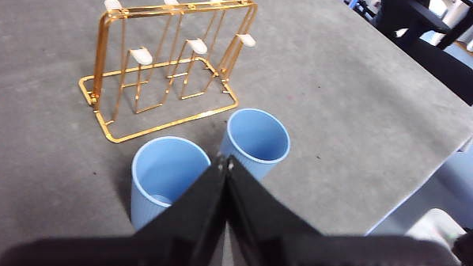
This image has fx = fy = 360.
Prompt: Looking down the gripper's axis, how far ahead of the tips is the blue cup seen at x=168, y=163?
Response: 245mm more.

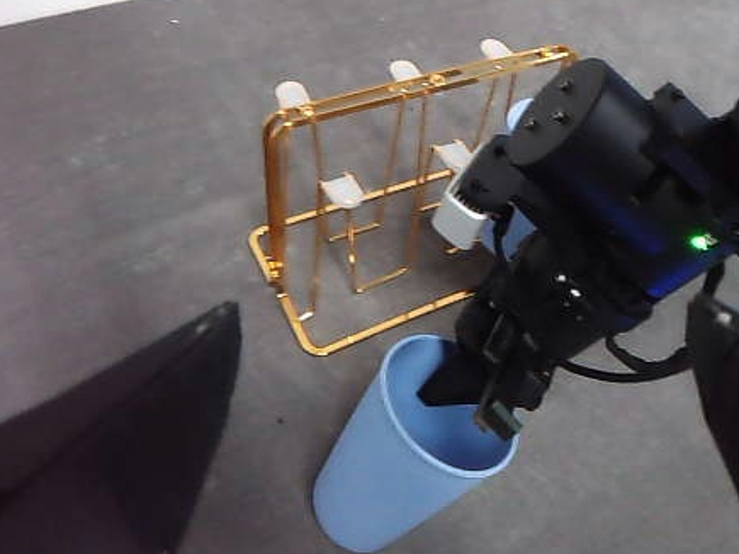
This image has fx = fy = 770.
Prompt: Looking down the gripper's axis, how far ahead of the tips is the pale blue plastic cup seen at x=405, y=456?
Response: 175mm more.

